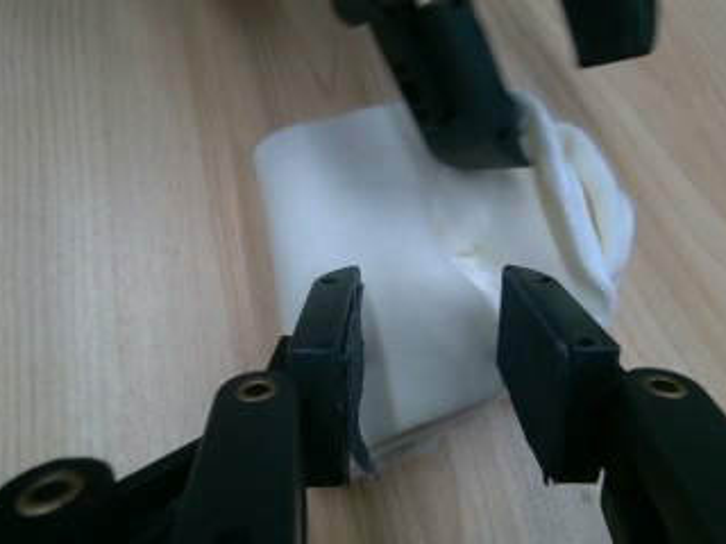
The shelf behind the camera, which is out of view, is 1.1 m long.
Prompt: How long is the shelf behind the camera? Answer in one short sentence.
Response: The shelf is 1.1 m long.

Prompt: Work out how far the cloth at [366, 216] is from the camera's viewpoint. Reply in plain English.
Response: Approximately 117 mm.

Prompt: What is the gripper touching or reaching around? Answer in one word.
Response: Cloth

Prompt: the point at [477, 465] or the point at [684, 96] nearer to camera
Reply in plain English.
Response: The closer one is the point at [477, 465].

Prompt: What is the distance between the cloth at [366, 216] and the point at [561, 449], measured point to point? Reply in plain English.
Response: roughly 67 mm

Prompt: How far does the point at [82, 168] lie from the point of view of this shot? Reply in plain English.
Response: It's roughly 139 mm from the lens.

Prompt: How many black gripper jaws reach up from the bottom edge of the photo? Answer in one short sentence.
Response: There are two black jaws reaching up from the bottom edge.

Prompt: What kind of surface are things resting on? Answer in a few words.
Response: A light wood-grain surface

